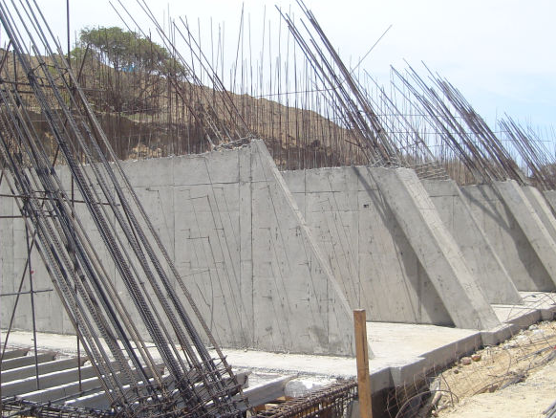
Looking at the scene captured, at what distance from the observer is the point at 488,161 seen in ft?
54.4

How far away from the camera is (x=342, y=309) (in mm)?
9307

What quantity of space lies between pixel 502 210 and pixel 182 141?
7523 mm

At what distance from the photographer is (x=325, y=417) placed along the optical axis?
264 inches

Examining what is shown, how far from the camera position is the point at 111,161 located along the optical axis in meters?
12.1

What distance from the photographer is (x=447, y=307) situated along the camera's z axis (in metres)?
10.9

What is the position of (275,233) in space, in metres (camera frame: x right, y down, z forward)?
(-0.03, 0.34, 9.85)

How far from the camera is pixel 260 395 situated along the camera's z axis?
24.3 feet

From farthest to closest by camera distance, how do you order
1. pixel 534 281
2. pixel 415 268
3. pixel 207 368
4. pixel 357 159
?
pixel 534 281 > pixel 357 159 > pixel 415 268 > pixel 207 368

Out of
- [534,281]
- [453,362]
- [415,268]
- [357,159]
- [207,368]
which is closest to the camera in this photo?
[207,368]

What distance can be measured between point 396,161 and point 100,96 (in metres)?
5.59

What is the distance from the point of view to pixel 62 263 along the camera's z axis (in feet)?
23.9

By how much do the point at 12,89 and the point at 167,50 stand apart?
6.06 m

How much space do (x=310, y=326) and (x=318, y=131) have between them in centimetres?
422

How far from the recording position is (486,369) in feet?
29.9

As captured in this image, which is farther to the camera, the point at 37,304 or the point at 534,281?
the point at 534,281

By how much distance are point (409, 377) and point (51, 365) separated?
4.30 metres

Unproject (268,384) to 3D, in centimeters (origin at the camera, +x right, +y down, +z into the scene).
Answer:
(-10, 181, 757)

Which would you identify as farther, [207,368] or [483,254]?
[483,254]

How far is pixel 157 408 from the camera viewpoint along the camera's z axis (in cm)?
594

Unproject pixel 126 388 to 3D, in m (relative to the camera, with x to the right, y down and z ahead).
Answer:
(-1.41, 1.67, 6.72)

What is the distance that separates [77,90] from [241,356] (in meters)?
4.36

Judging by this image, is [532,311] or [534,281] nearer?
[532,311]
